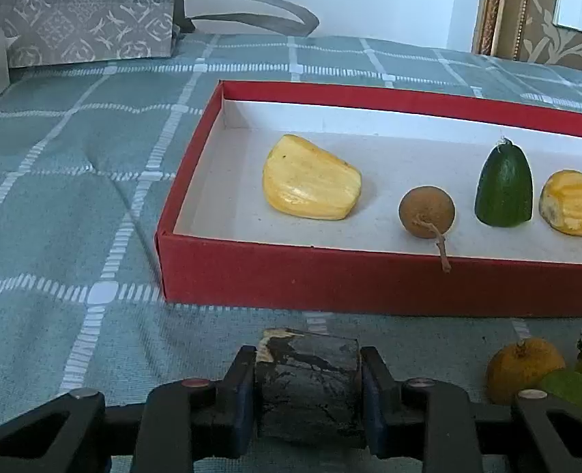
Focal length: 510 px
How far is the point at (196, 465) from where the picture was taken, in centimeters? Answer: 14.4 centimetres
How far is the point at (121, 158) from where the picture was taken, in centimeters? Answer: 30.8 centimetres
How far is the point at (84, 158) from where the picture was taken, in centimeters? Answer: 30.5 centimetres
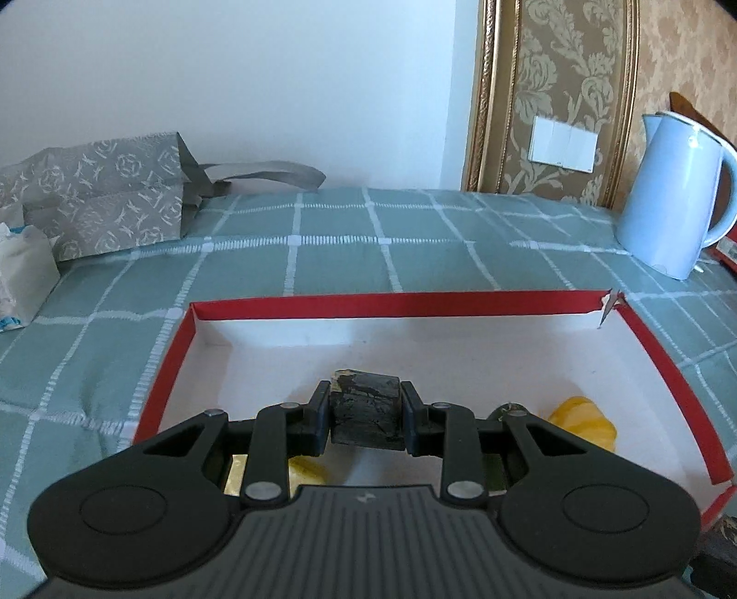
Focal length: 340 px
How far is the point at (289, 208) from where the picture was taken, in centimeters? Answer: 40.9 centimetres
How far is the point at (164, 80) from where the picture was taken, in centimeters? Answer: 44.5 centimetres
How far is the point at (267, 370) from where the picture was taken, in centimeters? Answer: 20.1 centimetres
